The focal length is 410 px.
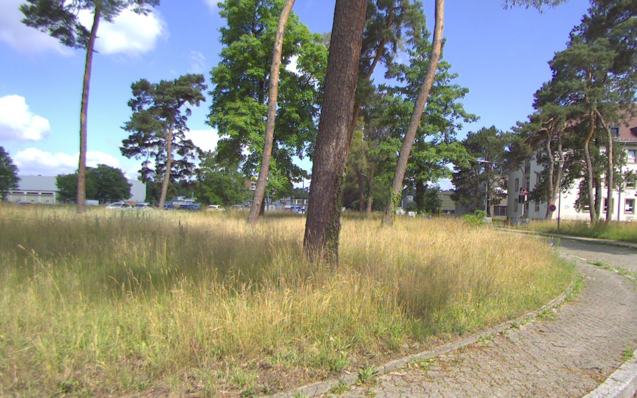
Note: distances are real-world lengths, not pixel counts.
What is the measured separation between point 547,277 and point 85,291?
756cm

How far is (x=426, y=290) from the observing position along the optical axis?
17.4 feet

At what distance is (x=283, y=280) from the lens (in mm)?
5038

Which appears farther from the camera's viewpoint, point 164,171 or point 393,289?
point 164,171

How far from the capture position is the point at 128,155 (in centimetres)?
4074

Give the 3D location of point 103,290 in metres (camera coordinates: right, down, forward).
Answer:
(-2.54, 1.04, 4.89)

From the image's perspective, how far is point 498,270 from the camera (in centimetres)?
685

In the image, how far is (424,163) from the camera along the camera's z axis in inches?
1211

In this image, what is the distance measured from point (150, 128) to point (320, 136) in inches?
1332

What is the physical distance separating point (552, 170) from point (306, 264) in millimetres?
40890

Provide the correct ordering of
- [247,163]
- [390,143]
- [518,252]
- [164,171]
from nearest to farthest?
1. [518,252]
2. [390,143]
3. [247,163]
4. [164,171]

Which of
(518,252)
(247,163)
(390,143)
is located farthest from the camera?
(247,163)

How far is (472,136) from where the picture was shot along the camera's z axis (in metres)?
74.6

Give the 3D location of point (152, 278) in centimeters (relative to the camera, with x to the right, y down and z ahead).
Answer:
(-226, 105, 565)

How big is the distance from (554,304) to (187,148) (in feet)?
135

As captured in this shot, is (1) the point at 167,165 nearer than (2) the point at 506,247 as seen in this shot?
No

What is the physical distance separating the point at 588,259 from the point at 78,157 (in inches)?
1178

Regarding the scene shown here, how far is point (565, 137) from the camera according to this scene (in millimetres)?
42031

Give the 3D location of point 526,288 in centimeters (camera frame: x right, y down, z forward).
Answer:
(333, 137, 649)

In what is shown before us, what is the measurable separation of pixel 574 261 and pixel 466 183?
6542cm

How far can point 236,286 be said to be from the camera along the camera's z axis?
5.19m

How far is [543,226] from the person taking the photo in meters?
33.8
